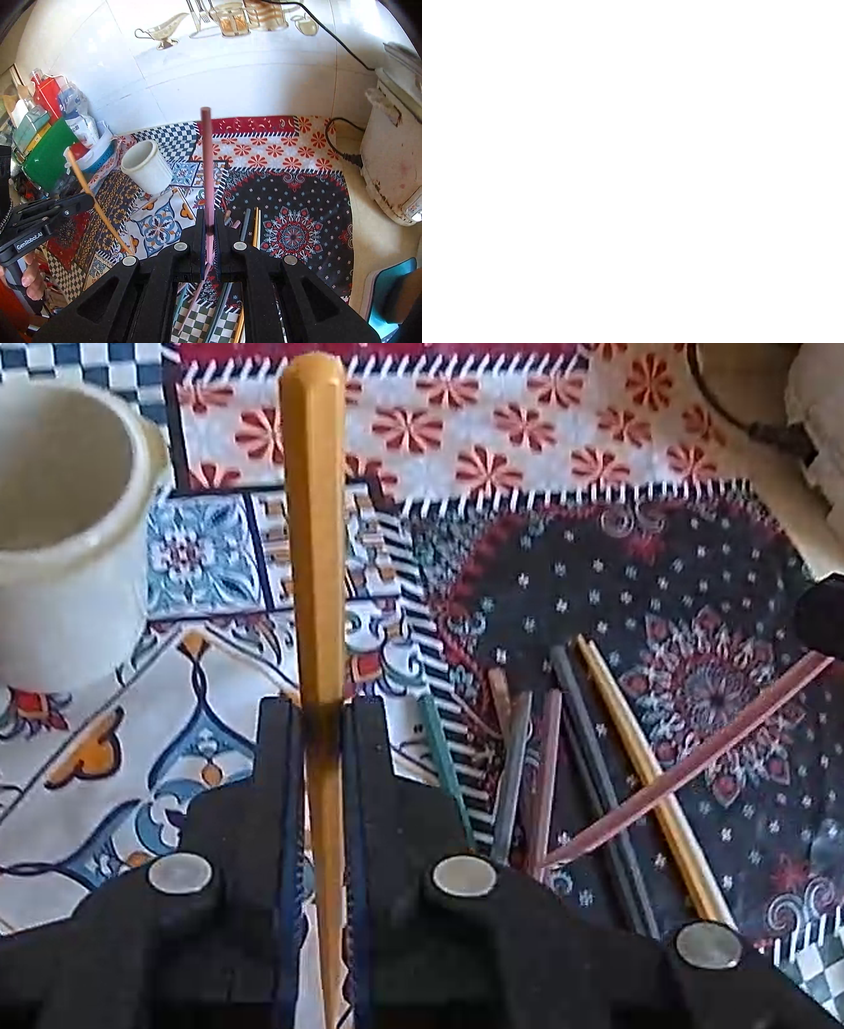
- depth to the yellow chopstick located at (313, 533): 94 mm
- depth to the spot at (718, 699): 377 mm
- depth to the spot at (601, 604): 387 mm
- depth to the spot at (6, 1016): 65 mm
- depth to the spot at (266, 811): 94 mm
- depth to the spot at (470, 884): 84 mm
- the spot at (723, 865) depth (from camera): 333 mm
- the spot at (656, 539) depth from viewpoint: 416 mm
